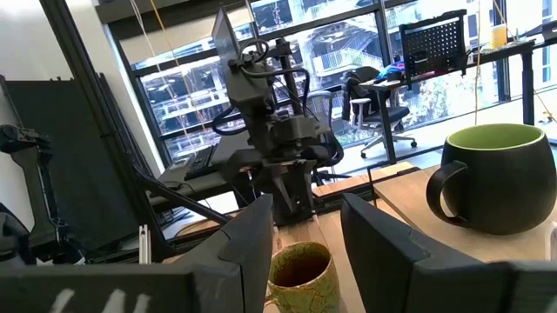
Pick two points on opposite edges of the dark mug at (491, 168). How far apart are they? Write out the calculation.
Actual size ≈ 12.8 cm
Endpoints: (491, 124), (491, 233)
Apparent size = 233 - 124 = 109 px
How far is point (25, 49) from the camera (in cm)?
280.3
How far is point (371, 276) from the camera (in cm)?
7.8
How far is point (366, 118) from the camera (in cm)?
353.9
